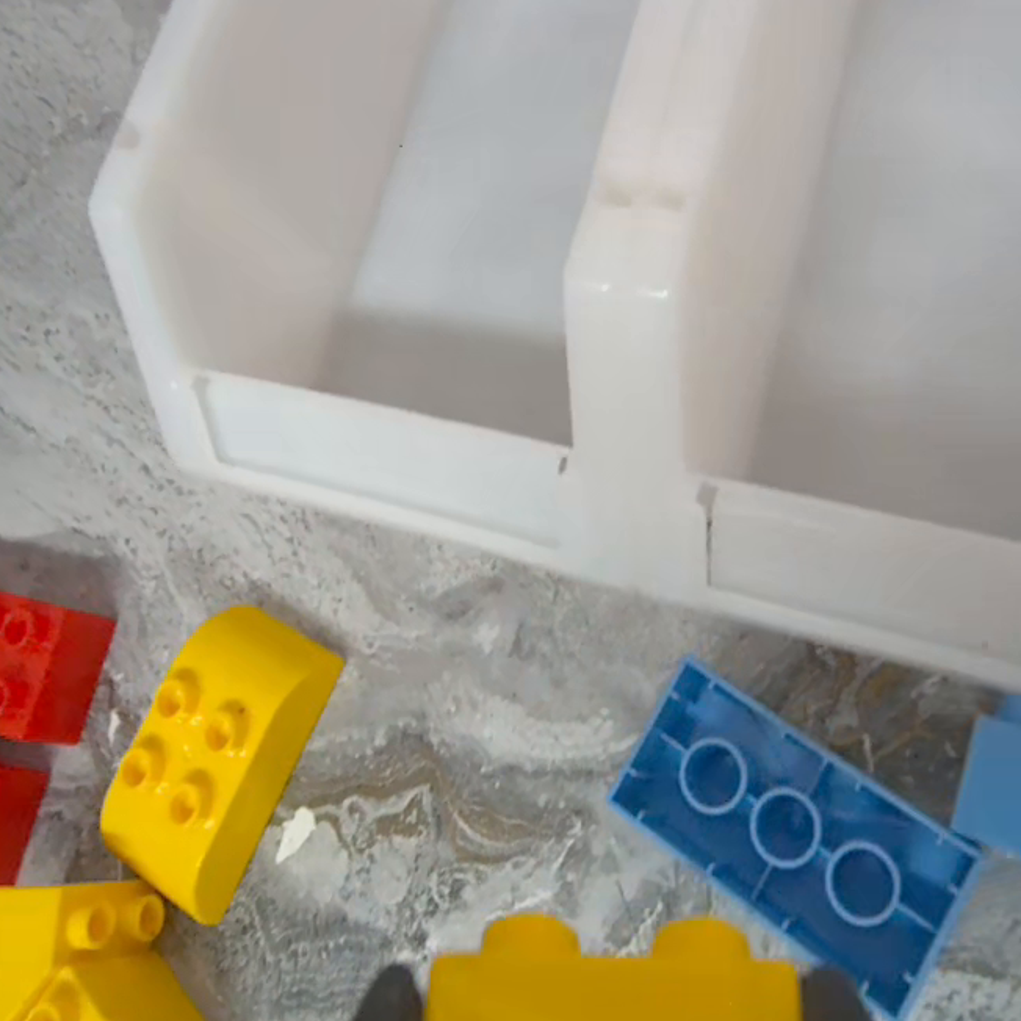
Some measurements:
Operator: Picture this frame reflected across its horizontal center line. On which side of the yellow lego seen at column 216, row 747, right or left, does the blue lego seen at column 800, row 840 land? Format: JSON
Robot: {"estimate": "right"}
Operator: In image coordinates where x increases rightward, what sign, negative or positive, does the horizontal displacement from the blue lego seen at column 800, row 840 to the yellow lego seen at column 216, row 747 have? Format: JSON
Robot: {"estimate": "negative"}
